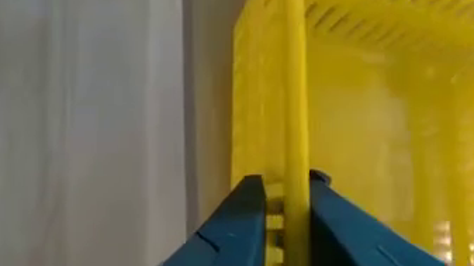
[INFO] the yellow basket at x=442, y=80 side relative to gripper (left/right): Right
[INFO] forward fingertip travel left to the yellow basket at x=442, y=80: 10 cm
